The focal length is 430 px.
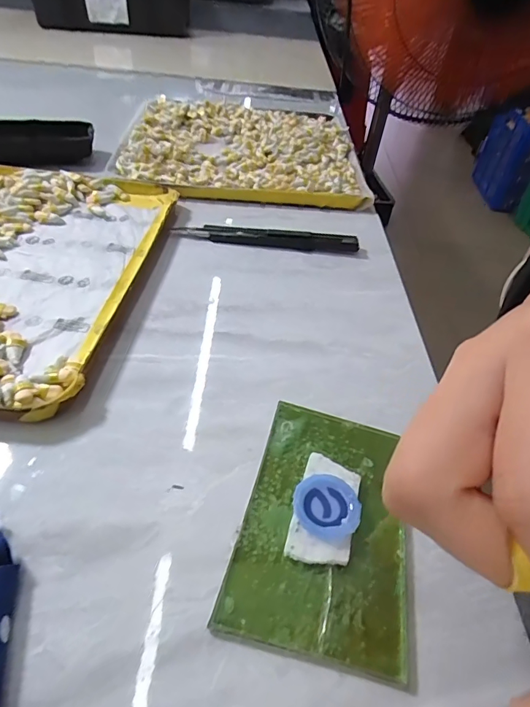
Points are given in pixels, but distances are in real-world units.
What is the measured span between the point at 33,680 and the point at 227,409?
12.7 centimetres

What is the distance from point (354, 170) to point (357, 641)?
399 millimetres

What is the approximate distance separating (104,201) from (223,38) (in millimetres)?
716

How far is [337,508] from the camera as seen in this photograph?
0.594 feet

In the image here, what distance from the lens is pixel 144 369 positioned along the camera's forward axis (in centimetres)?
23.8

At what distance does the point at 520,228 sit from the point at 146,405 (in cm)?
221.8

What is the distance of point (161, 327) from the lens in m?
0.263

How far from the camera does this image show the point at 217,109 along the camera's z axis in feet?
1.663

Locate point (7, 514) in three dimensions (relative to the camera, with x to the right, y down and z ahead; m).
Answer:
(-0.105, 0.066, 0.176)

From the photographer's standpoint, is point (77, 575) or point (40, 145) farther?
point (40, 145)

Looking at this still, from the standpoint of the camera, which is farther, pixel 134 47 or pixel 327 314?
pixel 134 47

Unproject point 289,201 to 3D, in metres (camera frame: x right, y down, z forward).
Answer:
(0.022, -0.137, 0.387)

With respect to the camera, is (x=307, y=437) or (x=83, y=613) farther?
(x=307, y=437)

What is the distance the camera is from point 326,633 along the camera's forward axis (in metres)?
0.152

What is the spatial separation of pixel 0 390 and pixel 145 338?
79 mm

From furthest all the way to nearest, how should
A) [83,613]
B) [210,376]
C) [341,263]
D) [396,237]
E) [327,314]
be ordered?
[396,237] → [341,263] → [327,314] → [210,376] → [83,613]

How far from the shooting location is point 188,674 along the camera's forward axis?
0.143 m

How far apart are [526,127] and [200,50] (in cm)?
175.7

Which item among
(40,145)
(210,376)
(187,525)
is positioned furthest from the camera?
(40,145)

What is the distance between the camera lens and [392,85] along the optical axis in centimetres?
68.0

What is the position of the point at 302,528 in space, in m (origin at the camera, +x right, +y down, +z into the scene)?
(0.015, 0.071, 0.175)

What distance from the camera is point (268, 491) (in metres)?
0.188

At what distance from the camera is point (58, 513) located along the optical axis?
7.02 inches
